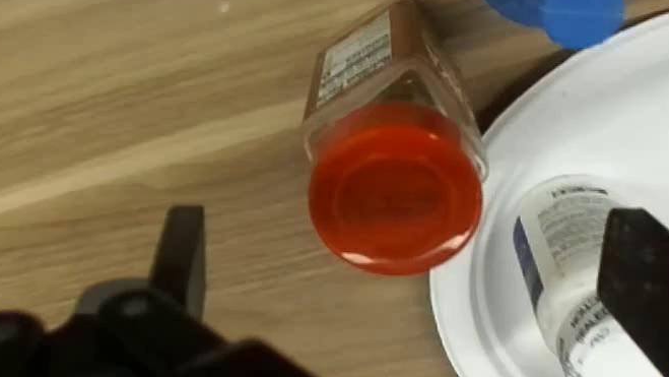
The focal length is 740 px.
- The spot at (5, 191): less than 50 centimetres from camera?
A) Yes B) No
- A)
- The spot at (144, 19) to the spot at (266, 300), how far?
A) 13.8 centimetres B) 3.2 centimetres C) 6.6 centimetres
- A)
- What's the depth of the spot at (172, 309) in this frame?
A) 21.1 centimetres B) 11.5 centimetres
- B)
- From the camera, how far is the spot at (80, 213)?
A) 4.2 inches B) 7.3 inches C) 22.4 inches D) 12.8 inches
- D)
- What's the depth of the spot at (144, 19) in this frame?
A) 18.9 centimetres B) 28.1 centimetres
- B)
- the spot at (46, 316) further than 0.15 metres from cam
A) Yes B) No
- A)
